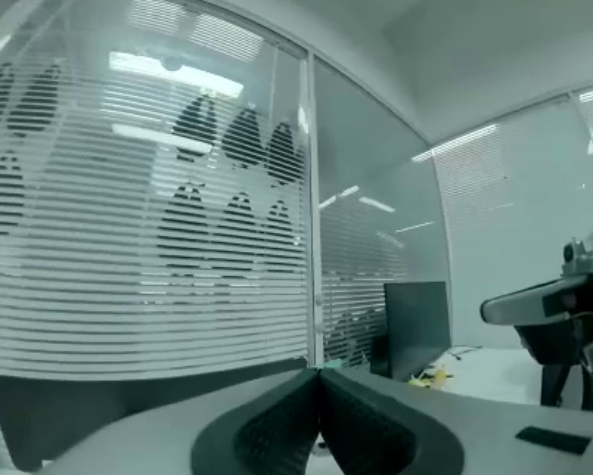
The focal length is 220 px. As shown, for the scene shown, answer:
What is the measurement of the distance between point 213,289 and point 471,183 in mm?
1975

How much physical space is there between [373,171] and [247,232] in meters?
0.807

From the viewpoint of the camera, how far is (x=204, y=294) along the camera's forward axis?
0.586 m

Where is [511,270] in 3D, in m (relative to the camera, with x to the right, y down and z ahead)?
(1.522, 0.201, 1.177)

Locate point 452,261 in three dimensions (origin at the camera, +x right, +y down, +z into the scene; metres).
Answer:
(1.256, 0.176, 1.555)

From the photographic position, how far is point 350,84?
1.245 m

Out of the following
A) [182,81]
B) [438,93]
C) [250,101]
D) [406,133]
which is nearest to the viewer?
[182,81]

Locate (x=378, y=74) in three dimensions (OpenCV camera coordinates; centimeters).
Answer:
(63.3, -133.9, 154.9)

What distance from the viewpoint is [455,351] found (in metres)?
1.207

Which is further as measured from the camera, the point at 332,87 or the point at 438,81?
the point at 438,81

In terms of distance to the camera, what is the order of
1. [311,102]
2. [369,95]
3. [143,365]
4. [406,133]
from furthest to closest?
[406,133] → [369,95] → [311,102] → [143,365]

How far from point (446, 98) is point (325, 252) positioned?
212.4 cm

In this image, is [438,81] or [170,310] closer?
[170,310]

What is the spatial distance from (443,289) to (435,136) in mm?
1522

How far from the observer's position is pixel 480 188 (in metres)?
1.447

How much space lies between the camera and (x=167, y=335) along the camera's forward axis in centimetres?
50.3

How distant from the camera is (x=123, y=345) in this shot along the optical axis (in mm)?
435

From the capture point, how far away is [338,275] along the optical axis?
2.813ft

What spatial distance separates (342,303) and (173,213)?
67.1 cm

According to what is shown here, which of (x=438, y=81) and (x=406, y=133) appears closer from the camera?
(x=406, y=133)

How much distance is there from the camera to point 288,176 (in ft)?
2.758

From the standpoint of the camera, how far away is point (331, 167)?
963 millimetres

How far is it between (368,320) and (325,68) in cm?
137.4
